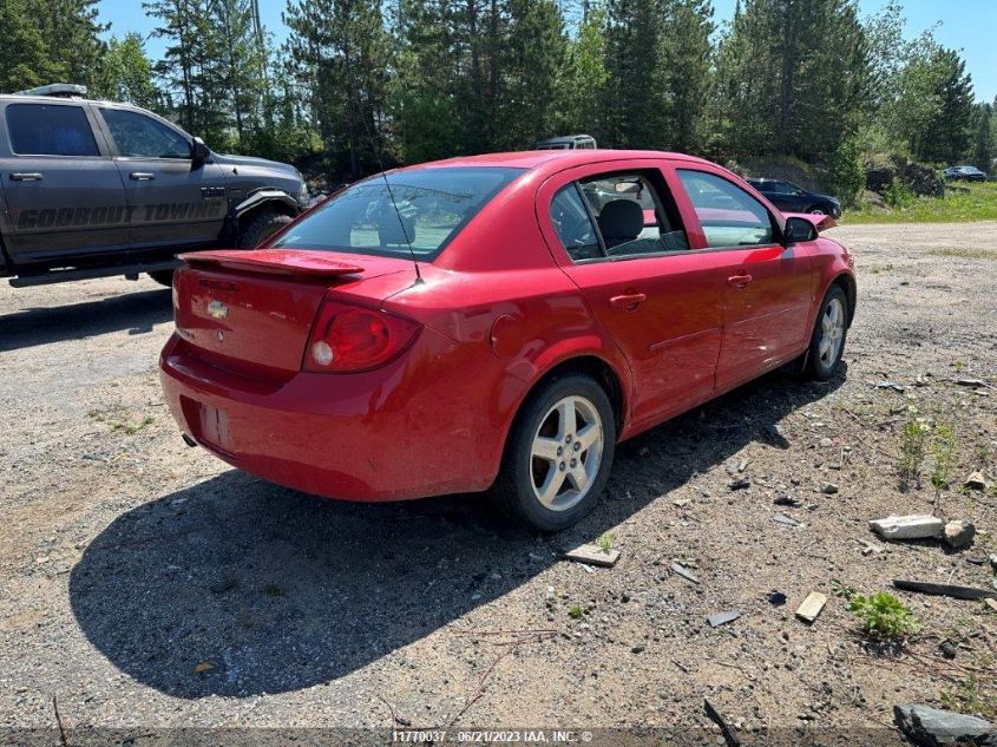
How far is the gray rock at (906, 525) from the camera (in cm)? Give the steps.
Endpoints: (869, 528), (944, 525)
Real size ≈ 32.8 cm
Size in the image = sqrt((944 - 869)^2 + (528 - 525)^2) = 75 px
Focal length ≈ 750 px
Depth = focal length * real size / size in the image = 750 * 32.8 / 75 = 328.0 cm
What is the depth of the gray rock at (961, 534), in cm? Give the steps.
Endpoints: (942, 534), (975, 534)
Real size ≈ 14.4 cm
Size in the image = 975 - 942 = 33 px
Depth = focal length * real size / size in the image = 750 * 14.4 / 33 = 327.3 cm
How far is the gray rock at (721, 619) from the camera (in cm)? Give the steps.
Endpoints: (706, 622), (740, 613)
Real size ≈ 12.7 cm
Size in the image = sqrt((740 - 706)^2 + (622 - 613)^2) = 35 px
Depth = focal length * real size / size in the image = 750 * 12.7 / 35 = 272.1 cm
